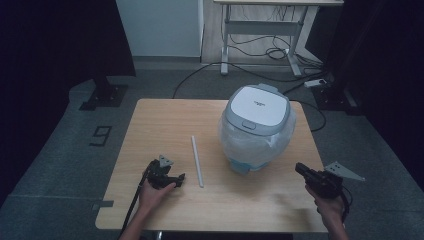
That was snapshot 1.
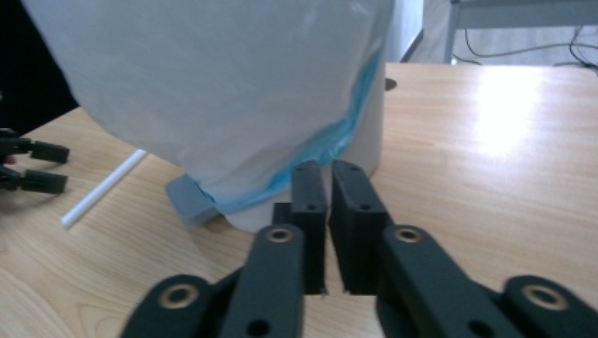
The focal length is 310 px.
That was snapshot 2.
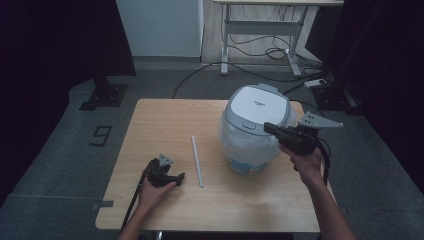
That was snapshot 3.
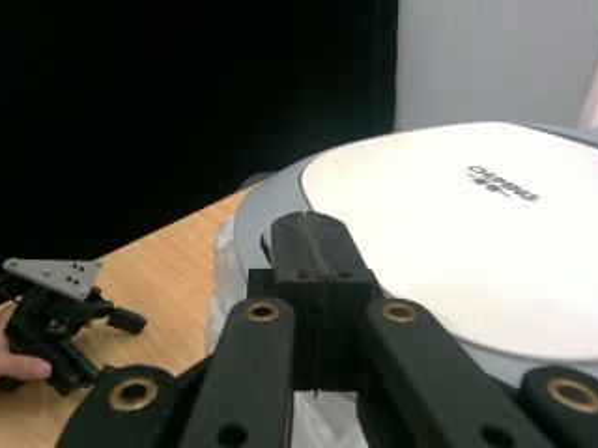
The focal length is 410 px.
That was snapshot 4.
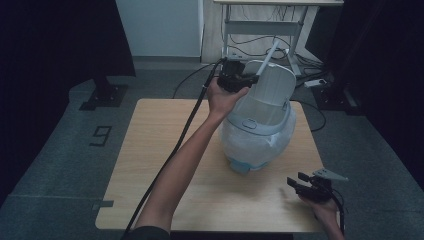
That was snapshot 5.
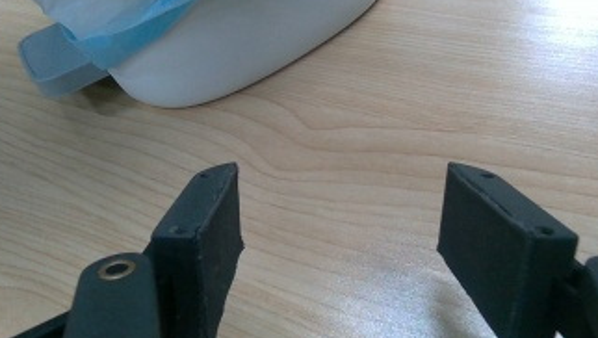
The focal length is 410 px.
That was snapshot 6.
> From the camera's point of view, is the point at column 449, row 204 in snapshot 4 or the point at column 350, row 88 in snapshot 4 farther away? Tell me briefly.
The point at column 350, row 88 in snapshot 4 is deeper.
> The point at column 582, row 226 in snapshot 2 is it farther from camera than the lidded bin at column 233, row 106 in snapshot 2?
Yes.
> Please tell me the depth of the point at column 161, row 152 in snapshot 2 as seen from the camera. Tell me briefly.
20.2cm or so.
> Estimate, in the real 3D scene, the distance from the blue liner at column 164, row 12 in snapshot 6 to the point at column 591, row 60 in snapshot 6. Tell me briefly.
approx 17.6cm
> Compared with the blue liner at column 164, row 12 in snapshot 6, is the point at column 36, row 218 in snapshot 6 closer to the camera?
No.
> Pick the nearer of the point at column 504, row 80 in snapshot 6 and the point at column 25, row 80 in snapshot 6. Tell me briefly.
The point at column 504, row 80 in snapshot 6 is closest.
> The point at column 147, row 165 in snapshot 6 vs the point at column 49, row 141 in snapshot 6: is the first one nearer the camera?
Yes.
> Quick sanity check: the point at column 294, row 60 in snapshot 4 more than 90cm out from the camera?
Yes.
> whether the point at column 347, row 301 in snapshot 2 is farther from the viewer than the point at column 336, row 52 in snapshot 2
Yes.
